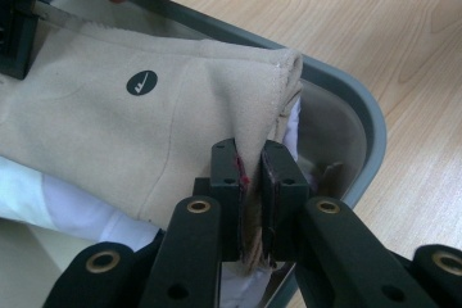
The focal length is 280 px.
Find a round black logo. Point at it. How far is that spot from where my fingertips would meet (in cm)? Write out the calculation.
Where the fingertips would meet: at (244, 172), depth ≈ 11.4 cm
Round black logo: at (141, 82), depth ≈ 14.5 cm
Forward = object depth − fingertip depth = 14.5 − 11.4 = 3.1 cm
Right of the fingertips ≈ -5.1 cm
Down from the fingertips ≈ -4.5 cm
Total distance = √(forward² + right² + down²) = √(3.1² + (-5.1)² + (-4.5)²) = 7.5 cm
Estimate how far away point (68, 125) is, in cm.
15.0
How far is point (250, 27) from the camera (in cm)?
27.5
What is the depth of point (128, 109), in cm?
13.9
